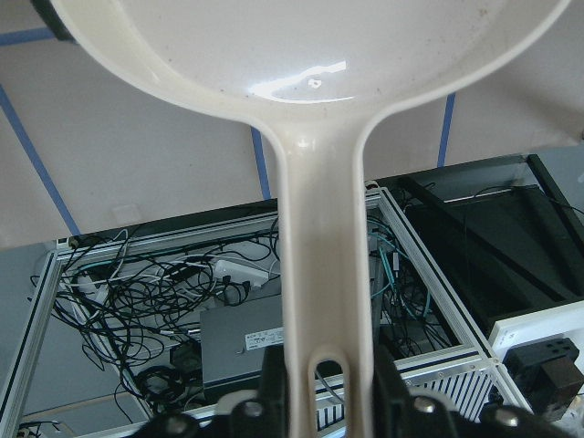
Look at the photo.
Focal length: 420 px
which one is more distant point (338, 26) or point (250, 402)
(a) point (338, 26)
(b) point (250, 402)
a
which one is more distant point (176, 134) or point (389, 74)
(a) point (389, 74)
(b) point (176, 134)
b
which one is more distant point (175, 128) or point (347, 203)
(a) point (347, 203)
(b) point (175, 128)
b
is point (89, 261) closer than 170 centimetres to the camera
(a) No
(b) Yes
b
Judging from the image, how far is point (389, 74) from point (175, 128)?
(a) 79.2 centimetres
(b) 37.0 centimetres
b
